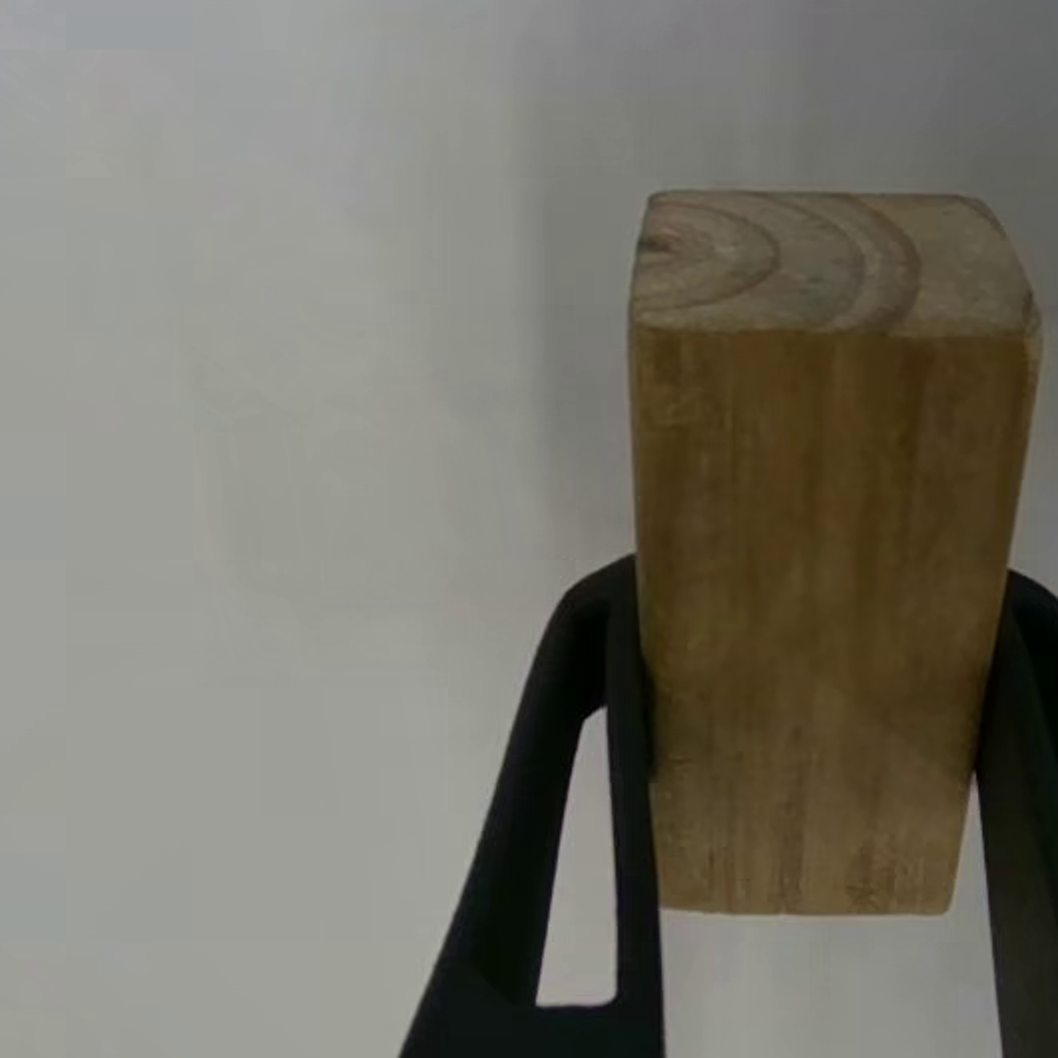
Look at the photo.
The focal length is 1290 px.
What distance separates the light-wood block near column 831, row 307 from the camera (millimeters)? roughly 89 millimeters
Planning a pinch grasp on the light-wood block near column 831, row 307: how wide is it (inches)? roughly 1.1 inches
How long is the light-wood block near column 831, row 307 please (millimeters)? roughly 62 millimeters
